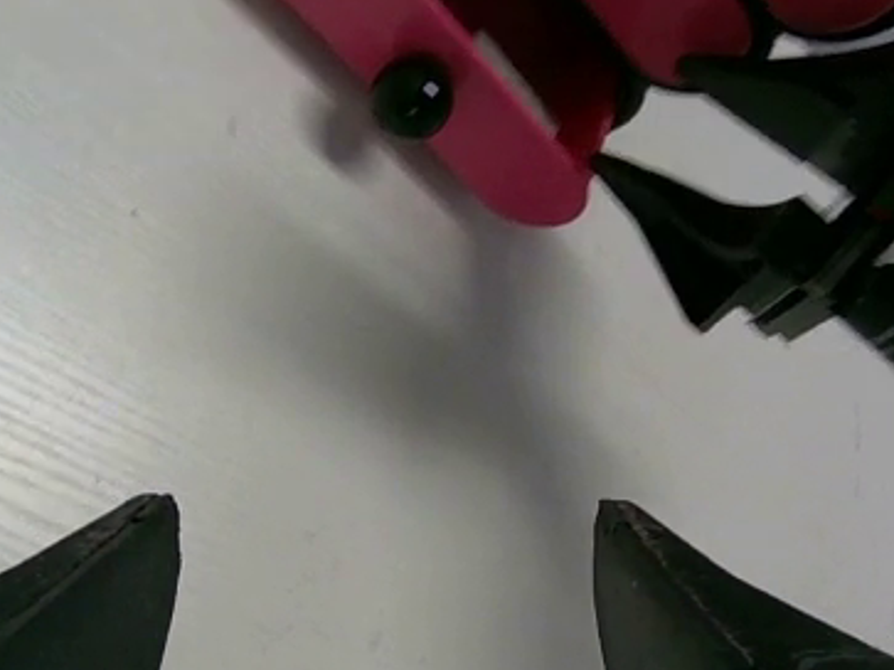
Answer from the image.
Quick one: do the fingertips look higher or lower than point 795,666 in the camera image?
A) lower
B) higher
B) higher
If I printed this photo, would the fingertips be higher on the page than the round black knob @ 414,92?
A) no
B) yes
A) no
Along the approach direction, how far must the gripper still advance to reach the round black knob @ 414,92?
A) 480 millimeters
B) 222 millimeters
B) 222 millimeters
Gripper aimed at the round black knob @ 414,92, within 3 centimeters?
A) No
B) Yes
A) No
